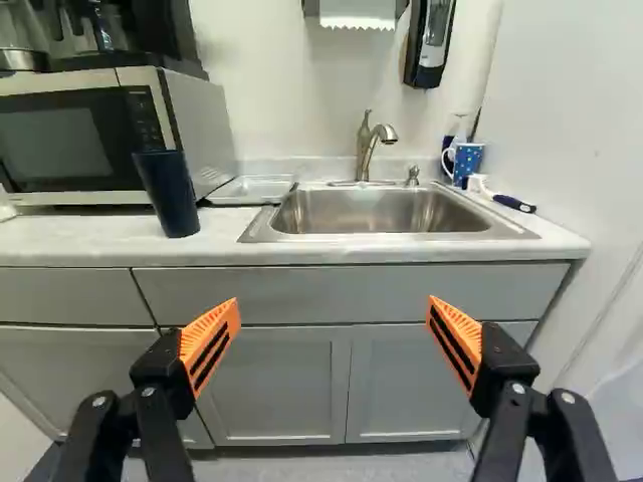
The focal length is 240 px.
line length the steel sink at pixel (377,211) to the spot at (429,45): 53.3 cm.
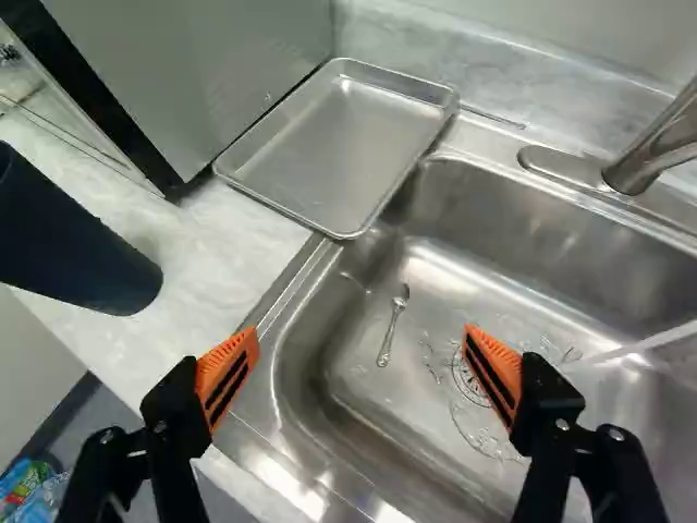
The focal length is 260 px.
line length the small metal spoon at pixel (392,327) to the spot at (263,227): 29.0 cm.
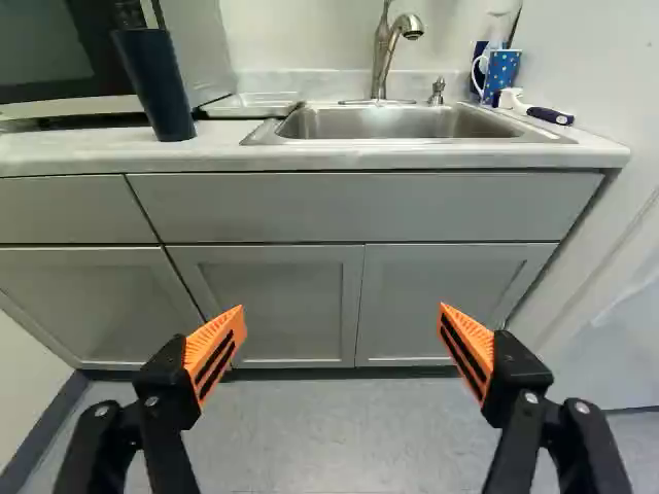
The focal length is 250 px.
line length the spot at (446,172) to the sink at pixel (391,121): 45.9 cm.
